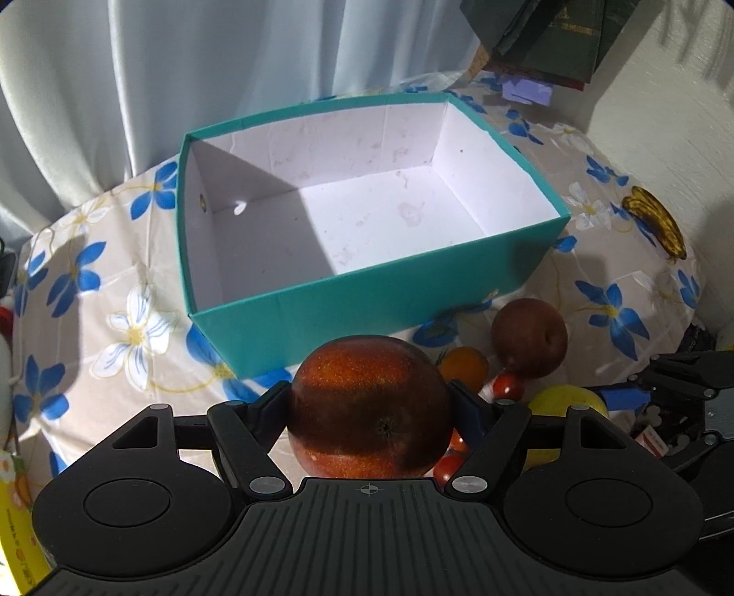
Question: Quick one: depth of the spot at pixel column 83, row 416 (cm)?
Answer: Approximately 22.3 cm.

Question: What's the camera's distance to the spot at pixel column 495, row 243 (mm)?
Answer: 218 mm from the camera.

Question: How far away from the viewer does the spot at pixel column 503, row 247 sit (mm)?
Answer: 228 mm or so.

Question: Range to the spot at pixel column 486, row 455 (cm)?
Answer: It's 7.3 cm away.

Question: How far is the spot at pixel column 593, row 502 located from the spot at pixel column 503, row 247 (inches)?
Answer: Best guess: 8.0 in.

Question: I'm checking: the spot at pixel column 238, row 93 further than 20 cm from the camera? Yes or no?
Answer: Yes.

